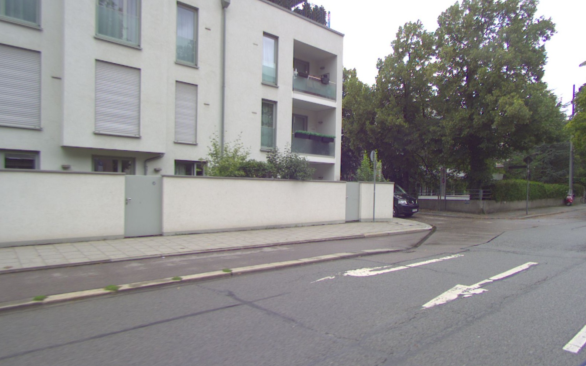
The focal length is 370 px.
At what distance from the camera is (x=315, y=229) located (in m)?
12.5

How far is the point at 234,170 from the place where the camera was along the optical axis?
37.8 feet

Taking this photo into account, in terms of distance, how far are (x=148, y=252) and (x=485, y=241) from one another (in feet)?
32.1

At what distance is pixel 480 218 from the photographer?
65.0 ft

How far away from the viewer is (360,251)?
9.37 meters

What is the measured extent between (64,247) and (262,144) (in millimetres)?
10040

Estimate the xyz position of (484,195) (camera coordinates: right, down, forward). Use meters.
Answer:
(13.31, 0.83, 25.77)

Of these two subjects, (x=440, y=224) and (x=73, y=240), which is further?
(x=440, y=224)

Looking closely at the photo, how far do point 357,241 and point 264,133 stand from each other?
25.2ft

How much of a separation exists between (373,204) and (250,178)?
6646 millimetres

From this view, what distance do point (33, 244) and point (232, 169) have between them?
18.0 ft

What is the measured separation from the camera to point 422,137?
26.1m

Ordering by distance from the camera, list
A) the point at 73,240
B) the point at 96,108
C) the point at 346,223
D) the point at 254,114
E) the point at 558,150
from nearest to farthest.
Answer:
the point at 73,240, the point at 96,108, the point at 346,223, the point at 254,114, the point at 558,150

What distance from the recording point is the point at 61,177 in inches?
331

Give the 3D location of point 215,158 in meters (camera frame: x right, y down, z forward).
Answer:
(-2.54, -0.75, 11.95)

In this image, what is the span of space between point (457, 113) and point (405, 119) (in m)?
4.43

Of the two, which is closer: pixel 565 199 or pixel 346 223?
pixel 346 223

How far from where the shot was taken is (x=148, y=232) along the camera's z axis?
386 inches

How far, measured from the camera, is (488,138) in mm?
22494

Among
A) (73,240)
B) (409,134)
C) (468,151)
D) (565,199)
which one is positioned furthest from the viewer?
(565,199)

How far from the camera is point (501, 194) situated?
25.3 m

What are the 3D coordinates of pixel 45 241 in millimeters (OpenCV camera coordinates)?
(-5587, 1281, 8176)

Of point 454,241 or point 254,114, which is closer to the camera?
point 454,241
